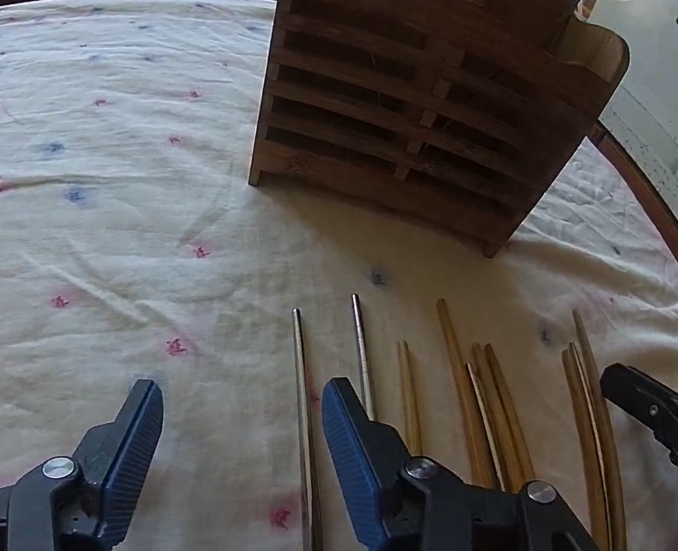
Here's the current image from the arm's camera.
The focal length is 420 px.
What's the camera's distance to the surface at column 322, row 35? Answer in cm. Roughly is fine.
14
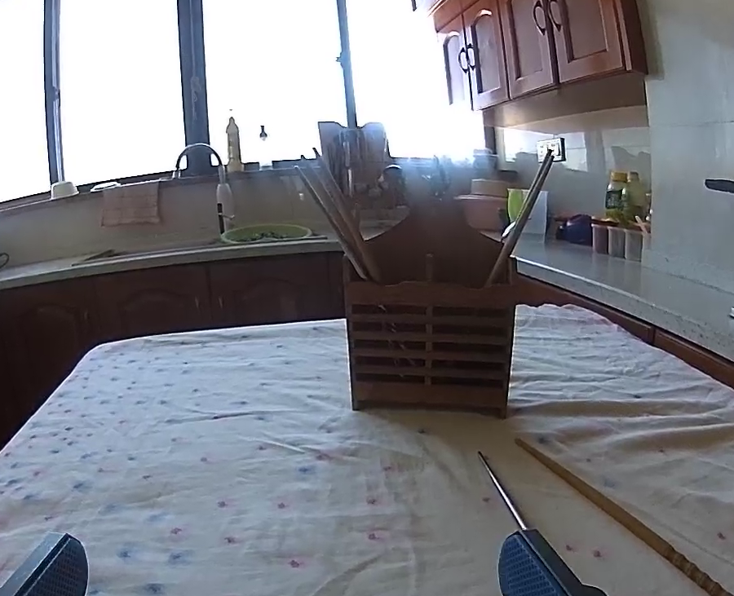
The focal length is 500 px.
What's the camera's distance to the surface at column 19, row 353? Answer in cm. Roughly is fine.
133
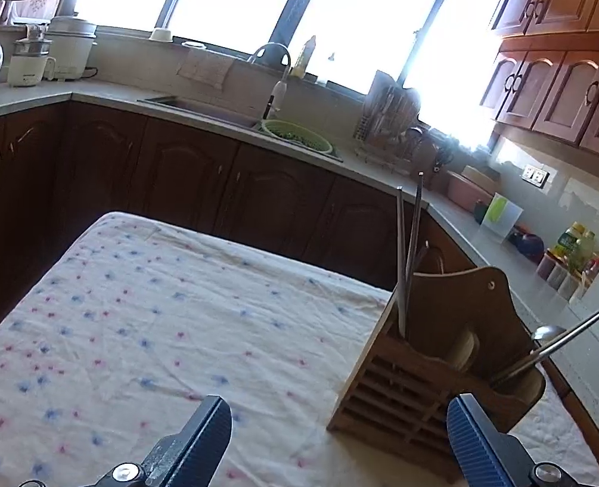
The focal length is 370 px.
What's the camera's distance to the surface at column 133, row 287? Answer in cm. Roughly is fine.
39
